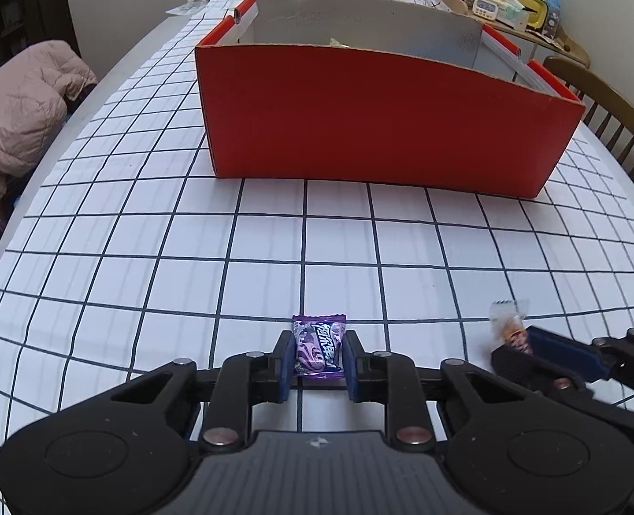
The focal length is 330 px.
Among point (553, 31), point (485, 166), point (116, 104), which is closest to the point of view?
point (485, 166)

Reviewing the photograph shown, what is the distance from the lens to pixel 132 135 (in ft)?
0.908

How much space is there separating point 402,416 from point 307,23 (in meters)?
0.383

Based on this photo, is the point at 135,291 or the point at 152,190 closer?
the point at 135,291

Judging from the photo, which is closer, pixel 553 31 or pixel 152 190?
pixel 152 190

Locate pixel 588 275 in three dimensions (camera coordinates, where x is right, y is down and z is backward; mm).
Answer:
(229, 15, -208)

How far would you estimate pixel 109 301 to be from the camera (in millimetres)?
176

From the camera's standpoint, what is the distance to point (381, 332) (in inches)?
6.96

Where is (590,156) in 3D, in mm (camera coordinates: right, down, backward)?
(382, -142, -326)

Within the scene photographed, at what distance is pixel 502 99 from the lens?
0.169m

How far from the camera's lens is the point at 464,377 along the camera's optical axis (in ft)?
0.272

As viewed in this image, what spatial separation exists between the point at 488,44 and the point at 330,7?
18.4 cm

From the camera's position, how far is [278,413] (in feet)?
0.487

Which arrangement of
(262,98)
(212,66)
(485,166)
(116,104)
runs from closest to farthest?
(212,66)
(262,98)
(485,166)
(116,104)

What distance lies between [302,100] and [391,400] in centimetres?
17.3

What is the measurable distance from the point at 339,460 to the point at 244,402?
0.097 feet

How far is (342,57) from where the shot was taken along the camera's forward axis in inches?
6.21

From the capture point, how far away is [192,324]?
0.565ft

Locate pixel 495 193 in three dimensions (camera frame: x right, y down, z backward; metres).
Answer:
(0.153, -0.055, -0.250)

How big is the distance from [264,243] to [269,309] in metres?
0.047

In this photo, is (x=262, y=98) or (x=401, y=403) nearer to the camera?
(x=401, y=403)

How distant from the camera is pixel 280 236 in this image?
0.693 ft

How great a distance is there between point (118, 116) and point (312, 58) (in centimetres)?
26.7
